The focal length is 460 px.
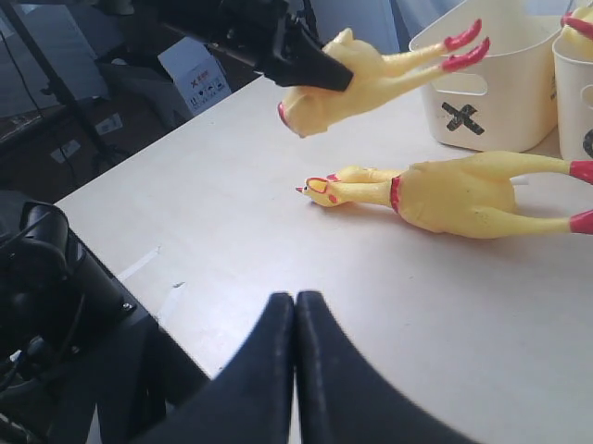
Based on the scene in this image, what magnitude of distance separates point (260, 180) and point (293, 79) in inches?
14.55

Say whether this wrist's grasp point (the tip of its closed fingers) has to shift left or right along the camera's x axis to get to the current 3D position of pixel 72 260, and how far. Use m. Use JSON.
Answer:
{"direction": "left", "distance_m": 0.241}

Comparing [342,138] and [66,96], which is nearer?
[342,138]

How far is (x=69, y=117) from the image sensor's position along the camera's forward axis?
192.0cm

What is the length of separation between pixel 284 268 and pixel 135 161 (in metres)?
0.57

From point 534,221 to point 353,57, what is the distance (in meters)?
0.22

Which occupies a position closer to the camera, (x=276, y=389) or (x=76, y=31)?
(x=276, y=389)

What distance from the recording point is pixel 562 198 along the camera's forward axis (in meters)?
0.51

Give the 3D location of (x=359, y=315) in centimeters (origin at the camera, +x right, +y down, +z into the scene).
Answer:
(6.6, 11.8, 47.3)

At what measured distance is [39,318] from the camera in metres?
0.50

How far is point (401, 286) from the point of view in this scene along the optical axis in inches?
19.15

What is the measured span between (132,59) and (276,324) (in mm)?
2209

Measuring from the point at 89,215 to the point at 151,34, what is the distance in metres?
1.50

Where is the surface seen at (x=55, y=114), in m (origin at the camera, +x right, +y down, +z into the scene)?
(-0.982, -0.361, 1.885)

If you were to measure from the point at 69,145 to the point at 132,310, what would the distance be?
1599 millimetres

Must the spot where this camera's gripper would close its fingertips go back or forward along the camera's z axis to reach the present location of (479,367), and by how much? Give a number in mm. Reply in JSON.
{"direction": "forward", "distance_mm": 271}

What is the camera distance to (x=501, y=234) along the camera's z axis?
0.45 m

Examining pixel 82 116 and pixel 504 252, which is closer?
pixel 504 252

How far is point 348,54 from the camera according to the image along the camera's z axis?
40.7 centimetres

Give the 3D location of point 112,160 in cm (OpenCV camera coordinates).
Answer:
(-72.0, -16.6, 181.2)

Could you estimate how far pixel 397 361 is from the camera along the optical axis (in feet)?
1.38

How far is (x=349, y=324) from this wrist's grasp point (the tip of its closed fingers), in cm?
36.4

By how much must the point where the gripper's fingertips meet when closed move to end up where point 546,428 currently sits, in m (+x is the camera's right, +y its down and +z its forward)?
(0.185, 0.135, 0.219)

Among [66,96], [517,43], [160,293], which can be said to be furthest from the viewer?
[66,96]

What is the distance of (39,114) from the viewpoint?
1881mm

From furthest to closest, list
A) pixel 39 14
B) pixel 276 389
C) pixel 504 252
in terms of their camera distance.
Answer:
pixel 39 14 > pixel 504 252 > pixel 276 389

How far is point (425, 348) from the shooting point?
42.1 centimetres
